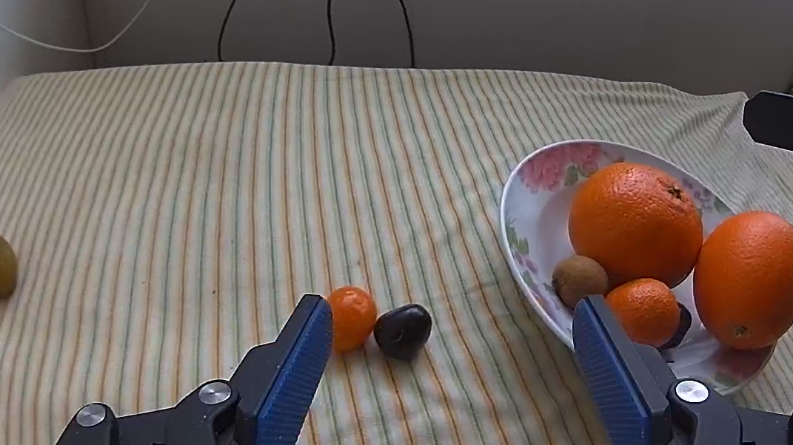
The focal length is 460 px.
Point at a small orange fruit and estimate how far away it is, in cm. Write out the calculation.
Position in the image: (352, 318)
Endpoints: (350, 285), (357, 348)
Apparent size = √((357 - 350)² + (348 - 285)²) = 63 px
Physical size ≈ 2.7 cm
Distance from the camera = focal length × physical size / apparent size = 460 × 2.7 / 63 = 19.7 cm
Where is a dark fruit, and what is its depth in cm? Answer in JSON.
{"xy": [401, 330], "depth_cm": 18.0}
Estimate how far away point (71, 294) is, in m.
0.163
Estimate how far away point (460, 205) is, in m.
0.269
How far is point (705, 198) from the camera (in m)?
0.279
